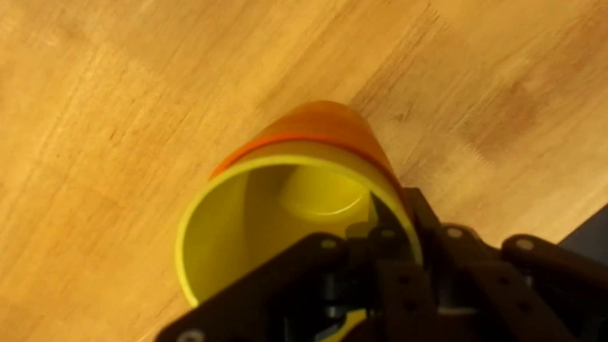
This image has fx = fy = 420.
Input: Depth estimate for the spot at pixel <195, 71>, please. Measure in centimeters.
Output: 30.0 cm
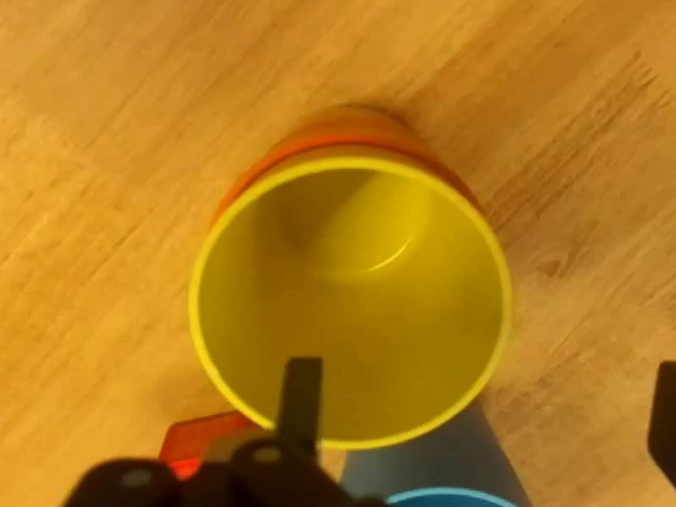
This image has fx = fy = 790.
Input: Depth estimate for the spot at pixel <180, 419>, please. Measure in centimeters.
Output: 32.7 cm
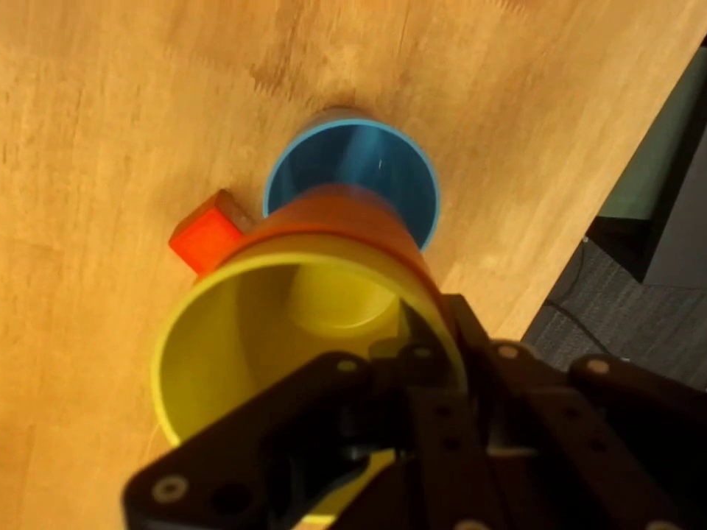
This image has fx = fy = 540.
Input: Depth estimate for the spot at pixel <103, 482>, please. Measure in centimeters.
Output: 40.7 cm
